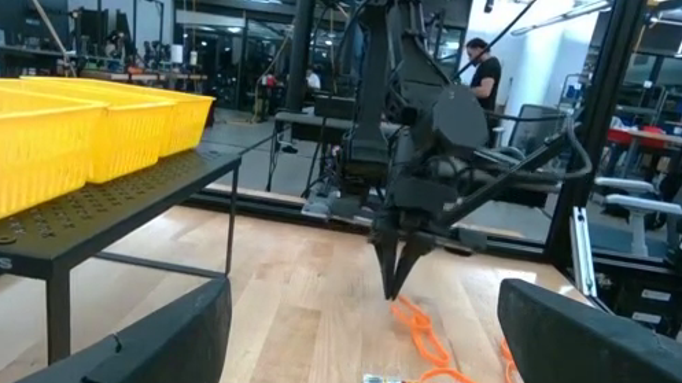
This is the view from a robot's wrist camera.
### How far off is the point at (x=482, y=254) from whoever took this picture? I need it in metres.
0.756 m

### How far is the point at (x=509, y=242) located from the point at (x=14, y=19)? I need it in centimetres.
432.5 cm

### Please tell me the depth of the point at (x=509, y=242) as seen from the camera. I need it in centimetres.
80.0 cm

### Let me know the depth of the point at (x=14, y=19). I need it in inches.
140.8 in

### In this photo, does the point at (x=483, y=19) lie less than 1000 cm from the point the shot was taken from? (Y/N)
Y

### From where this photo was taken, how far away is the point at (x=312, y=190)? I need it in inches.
35.6 in

